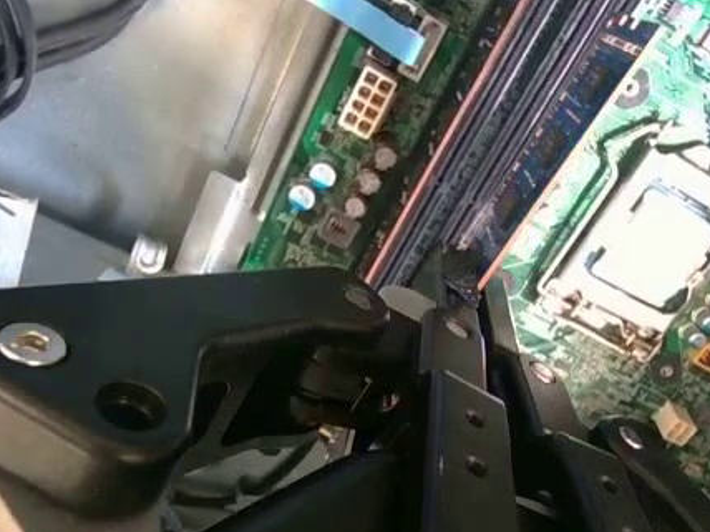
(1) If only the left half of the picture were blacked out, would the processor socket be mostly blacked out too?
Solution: no
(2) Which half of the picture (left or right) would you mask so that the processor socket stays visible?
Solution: left
